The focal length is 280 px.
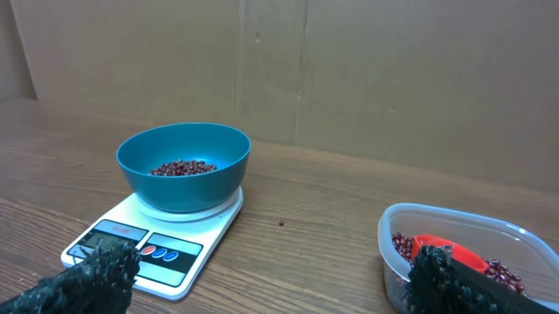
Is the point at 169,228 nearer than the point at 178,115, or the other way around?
the point at 169,228

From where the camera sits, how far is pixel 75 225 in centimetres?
37.0

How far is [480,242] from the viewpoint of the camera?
0.310m

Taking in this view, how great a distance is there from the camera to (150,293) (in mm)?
285

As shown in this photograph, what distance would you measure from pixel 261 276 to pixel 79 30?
2.528 feet

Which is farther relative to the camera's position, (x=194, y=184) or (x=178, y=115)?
(x=178, y=115)

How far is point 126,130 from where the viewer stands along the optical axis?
68.0 centimetres

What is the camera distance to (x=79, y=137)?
2.058 ft

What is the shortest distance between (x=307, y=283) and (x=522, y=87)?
1.642 feet

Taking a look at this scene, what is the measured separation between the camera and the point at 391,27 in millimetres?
510

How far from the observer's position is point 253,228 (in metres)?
0.386

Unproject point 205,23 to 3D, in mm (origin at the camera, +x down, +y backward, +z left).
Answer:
(-287, -609, 154)

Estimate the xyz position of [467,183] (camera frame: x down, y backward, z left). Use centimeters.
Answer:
(5.3, -53.5, -36.3)

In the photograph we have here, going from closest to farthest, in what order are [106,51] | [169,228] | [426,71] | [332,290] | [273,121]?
[332,290] → [169,228] → [426,71] → [273,121] → [106,51]

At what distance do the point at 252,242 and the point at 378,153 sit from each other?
0.364 m

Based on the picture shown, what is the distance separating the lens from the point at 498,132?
52.0 cm

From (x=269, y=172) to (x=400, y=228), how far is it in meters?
0.263

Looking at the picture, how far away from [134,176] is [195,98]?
1.366 feet

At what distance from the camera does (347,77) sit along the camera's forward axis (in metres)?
0.565

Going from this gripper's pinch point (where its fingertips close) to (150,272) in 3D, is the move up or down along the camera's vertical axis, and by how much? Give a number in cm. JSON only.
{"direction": "down", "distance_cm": 8.6}

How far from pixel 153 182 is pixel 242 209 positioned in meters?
0.153

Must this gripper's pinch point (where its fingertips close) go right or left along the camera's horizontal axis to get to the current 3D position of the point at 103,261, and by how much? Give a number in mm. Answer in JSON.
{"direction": "left", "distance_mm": 47}

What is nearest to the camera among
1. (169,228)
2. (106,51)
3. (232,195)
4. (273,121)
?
(169,228)

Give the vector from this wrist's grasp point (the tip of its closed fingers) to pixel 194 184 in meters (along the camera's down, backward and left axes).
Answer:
(-0.004, -0.214, 0.090)

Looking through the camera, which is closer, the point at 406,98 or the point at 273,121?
the point at 406,98

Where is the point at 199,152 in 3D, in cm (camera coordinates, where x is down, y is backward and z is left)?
(-0.6, -45.1, 12.3)

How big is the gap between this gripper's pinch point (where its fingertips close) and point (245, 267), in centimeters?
25.0
